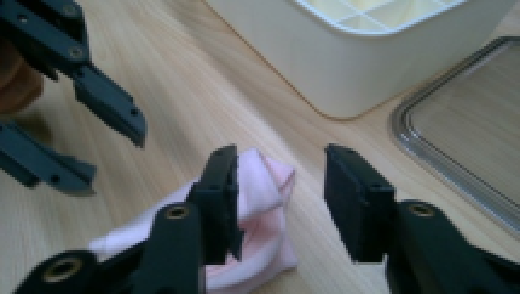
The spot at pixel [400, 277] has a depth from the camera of 6.4 centimetres.
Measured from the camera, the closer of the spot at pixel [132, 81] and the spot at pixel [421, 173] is the spot at pixel [421, 173].
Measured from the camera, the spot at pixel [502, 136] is 19.2 centimetres away.
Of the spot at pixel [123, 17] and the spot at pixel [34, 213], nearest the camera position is the spot at pixel [34, 213].
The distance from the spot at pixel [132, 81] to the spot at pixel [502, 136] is 30.0 centimetres.
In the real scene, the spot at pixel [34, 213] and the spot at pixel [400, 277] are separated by 20.4 centimetres, point to point.
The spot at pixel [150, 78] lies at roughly 24.3 centimetres from the camera.
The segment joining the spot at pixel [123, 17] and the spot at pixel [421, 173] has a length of 34.2 centimetres.
